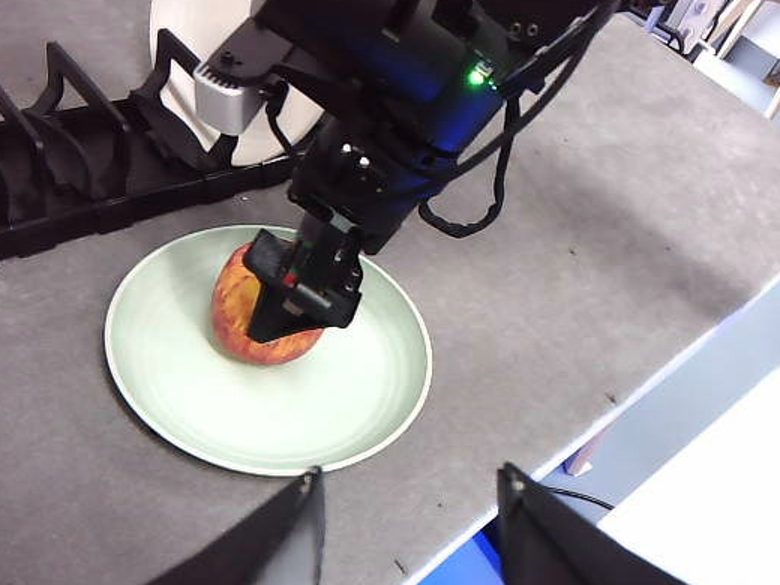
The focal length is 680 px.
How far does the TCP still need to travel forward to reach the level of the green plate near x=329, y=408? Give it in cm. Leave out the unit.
27.2
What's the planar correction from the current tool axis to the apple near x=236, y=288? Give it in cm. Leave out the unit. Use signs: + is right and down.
-10.0, 3.2
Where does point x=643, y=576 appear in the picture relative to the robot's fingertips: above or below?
below
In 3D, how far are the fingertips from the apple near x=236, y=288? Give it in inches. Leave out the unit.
11.2
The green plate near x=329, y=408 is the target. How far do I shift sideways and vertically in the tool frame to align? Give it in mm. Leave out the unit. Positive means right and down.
-52, 112
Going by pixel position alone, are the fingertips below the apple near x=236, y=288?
yes
